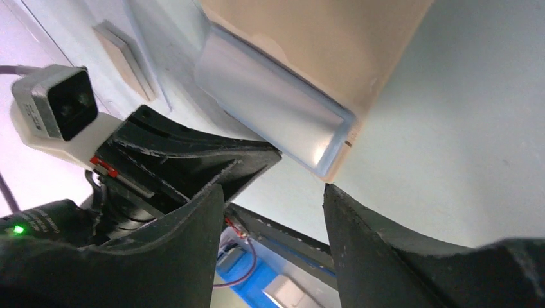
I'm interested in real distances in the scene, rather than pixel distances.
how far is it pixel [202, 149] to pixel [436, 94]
about 0.158 meters
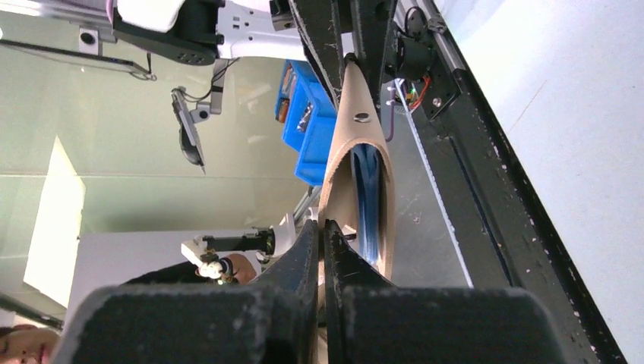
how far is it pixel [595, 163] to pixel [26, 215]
about 2.295 meters
